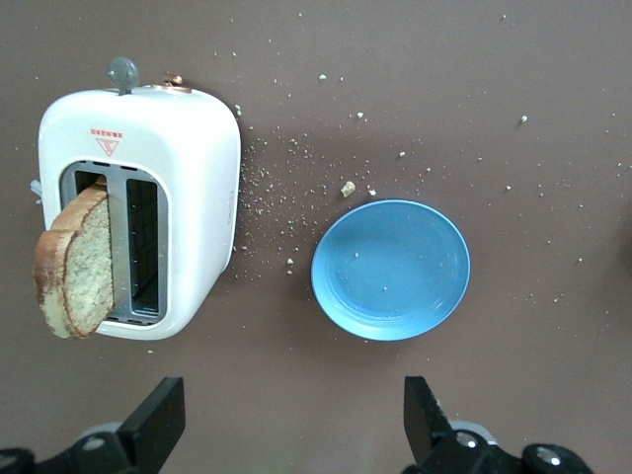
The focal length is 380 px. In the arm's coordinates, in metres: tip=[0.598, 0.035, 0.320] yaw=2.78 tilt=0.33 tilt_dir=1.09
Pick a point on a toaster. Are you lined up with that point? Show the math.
Toaster: pixel (193, 211)
Where the gripper would land: (320, 184)
Error right in the image ≈ -0.100 m
Error up in the image ≈ 0.020 m (measured in the arm's xy plane; from this camera angle, the point appears below the landing spot)
Image right, in the arm's axes = (cos(yaw), sin(yaw)) = (cos(2.78), sin(2.78)) = (-0.935, 0.354)
Image up, in the arm's axes = (-sin(yaw), cos(yaw)) = (-0.354, -0.935)
Move = error right × image right + error up × image up = -0.100 × (-0.935, 0.354) + 0.020 × (-0.354, -0.935) = (0.086, -0.054) m
Goal = tip + move = (0.598, 0.035) + (0.086, -0.054) = (0.684, -0.019) m
Distance to move = √(0.086² + (-0.054)²) = 0.102 m
Lined up (within 0.02 m)? 0.102 ≥ 0.02, so no
